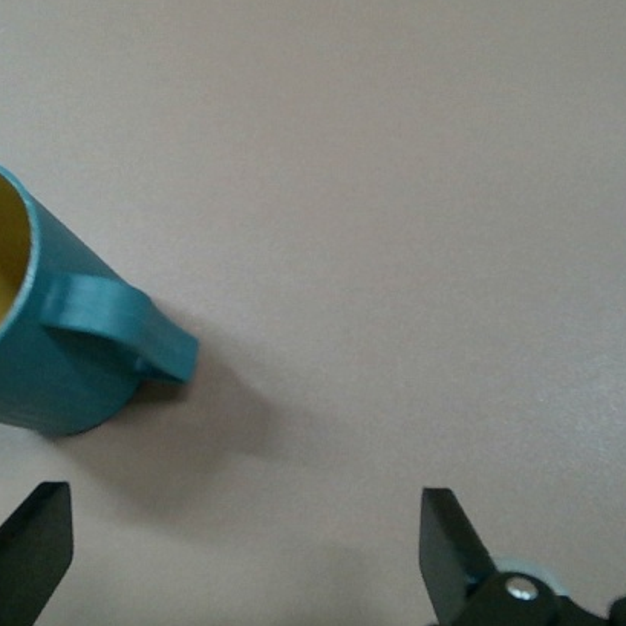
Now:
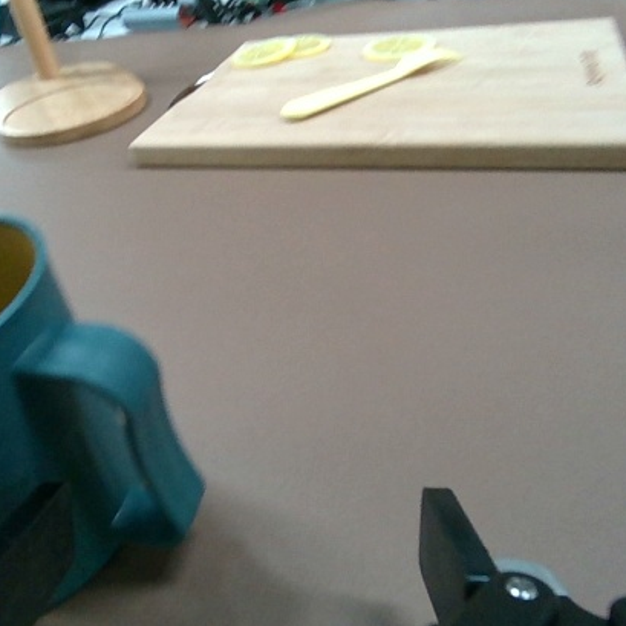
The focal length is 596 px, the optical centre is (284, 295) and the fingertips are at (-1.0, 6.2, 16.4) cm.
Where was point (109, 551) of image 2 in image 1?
[136, 386]
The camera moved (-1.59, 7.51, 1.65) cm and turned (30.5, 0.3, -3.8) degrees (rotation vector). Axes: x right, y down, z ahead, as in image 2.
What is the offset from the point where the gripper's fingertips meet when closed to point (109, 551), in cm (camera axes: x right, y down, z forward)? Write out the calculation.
Match in image 1: (136, 386)
Lens distortion: small
With the camera's turn undone = (136, 386) rotated by (-30.5, -0.3, 3.8) degrees = (72, 766)
Parallax in y = 766 - 551 = 215 px
Pixels from centre = 766 - 295 = 471 px
Depth = (focal length · move down - pixels from centre · move ahead) / parallax = (596 · 7.51 - 471 · 1.65) / 215 = (4475.96 - 777.15) / 215 = 3698.81 / 215 = 17.2 cm
Right of the camera = (x - centre x) · depth / focal length = (109 - 284) · 17.2 / 596 = -5.1 cm
Down from the camera = (y - centre y) · depth / focal length = (551 - 295) · 17.2 / 596 = 7.4 cm
From the fingertips = (right, down, depth) - fingertips = (-5.1, 7.4, 17.2) - (-1.0, 6.2, 16.4) = (-4.1, 1.2, 0.8) cm
Between the fingers? maybe
